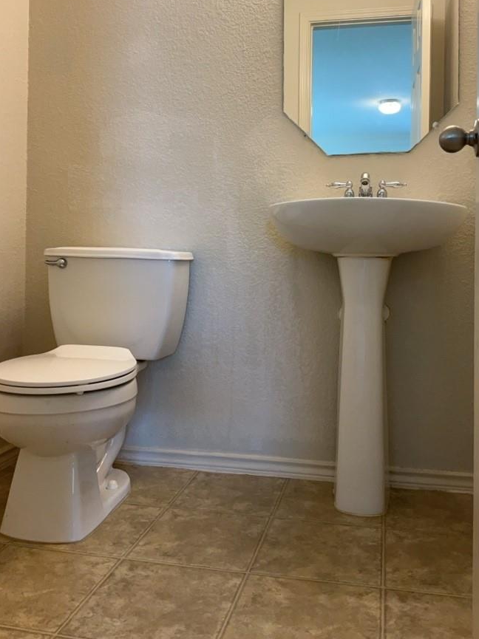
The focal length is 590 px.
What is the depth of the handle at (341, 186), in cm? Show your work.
Endpoints: (328, 187), (353, 185)
Real size ~ 7.9 cm
Apparent size = sqrt((353 - 328)**2 + (187 - 185)**2) = 25 px
Depth = focal length * real size / apparent size = 590 * 7.9 / 25 = 186.4 cm
